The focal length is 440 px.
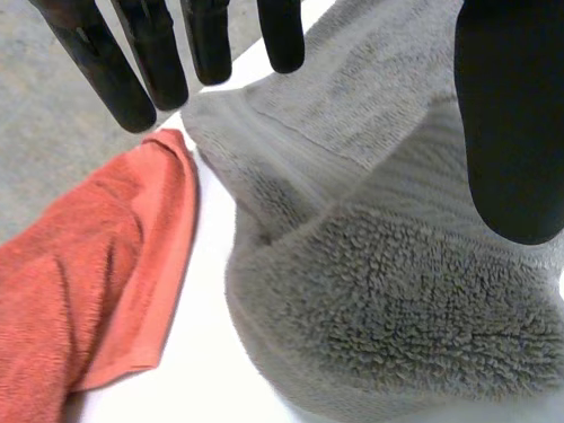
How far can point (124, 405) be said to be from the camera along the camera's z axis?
0.717 feet

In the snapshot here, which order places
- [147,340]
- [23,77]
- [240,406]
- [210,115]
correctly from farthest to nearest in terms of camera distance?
1. [23,77]
2. [210,115]
3. [147,340]
4. [240,406]

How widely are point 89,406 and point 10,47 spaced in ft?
1.410

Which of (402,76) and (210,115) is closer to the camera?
(402,76)

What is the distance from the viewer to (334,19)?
1.183ft

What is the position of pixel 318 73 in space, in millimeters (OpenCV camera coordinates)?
(28, -105, 334)

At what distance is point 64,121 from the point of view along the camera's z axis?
1.752ft

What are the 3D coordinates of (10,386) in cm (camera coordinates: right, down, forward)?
(-13.4, 8.7, 22.0)

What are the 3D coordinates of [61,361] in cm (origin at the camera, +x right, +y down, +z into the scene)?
(-11.5, 7.8, 23.1)

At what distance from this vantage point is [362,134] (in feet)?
0.850

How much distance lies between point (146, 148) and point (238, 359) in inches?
9.23

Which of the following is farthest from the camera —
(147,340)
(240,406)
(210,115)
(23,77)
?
(23,77)

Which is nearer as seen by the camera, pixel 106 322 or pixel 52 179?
pixel 106 322

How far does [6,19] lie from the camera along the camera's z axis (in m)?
0.473

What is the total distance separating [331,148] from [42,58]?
40.6 centimetres

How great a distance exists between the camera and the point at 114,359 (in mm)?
238

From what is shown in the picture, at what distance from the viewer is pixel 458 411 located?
133 millimetres

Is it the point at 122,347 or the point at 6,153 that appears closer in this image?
the point at 122,347

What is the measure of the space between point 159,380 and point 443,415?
13.9cm

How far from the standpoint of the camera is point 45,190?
1.821ft

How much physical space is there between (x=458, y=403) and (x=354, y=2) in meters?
0.320

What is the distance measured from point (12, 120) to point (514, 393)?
0.566 metres

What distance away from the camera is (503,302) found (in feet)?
0.404
